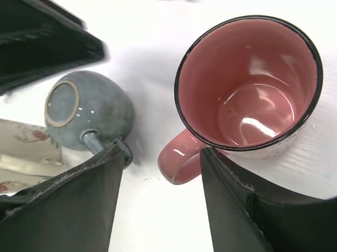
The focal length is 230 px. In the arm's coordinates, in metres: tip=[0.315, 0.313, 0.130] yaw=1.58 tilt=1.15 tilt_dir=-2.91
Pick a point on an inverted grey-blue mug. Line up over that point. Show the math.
Inverted grey-blue mug: pixel (86, 109)
Spot straight below the gripper: (170, 152)
Offset right in the image ≈ -0.107 m
Offset up in the image ≈ 0.050 m
Image right, in the arm's axes = (cos(yaw), sin(yaw)) = (cos(1.58), sin(1.58)) = (-0.009, 1.000)
Image up, in the arm's axes = (-sin(yaw), cos(yaw)) = (-1.000, -0.009)
Move = offset right × image right + offset up × image up = -0.107 × (-0.009, 1.000) + 0.050 × (-1.000, -0.009) = (-0.049, -0.107) m
New position = tip + move = (0.315, 0.313) + (-0.049, -0.107) = (0.266, 0.206) m
Length of the move = √((-0.049)² + (-0.107)²) = 0.118 m
Lined up already (within 0.02 m)? 0.118 ≥ 0.02, so no
